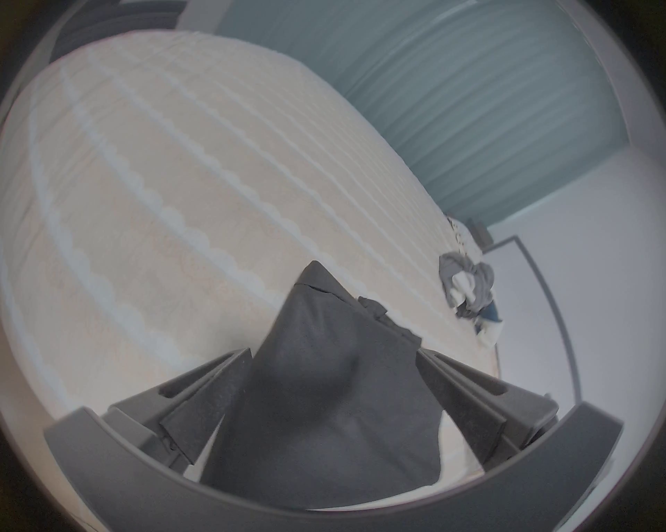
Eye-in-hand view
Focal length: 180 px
the spot at pixel (446, 143) depth (from camera) ... 1.08 meters.
the spot at pixel (296, 287) camera depth ... 0.16 meters.
the spot at pixel (455, 214) depth estimate ... 1.46 meters.
measured depth of the spot at pixel (357, 152) ... 0.44 meters.
depth at the spot at pixel (452, 318) ... 0.43 meters.
depth reading for the spot at pixel (279, 333) ... 0.13 meters.
the spot at pixel (340, 244) distance to camera ... 0.24 meters.
